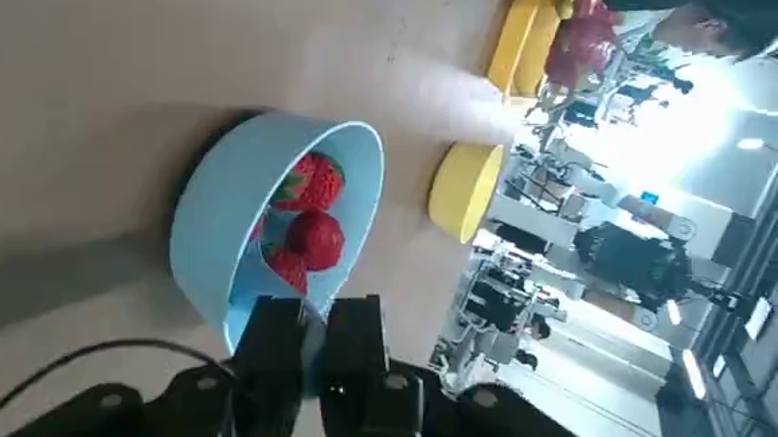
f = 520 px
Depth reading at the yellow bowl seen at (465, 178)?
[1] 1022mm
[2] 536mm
2
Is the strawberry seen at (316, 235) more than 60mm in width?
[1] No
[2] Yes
1
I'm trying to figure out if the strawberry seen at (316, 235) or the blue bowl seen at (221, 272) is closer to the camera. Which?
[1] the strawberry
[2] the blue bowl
2
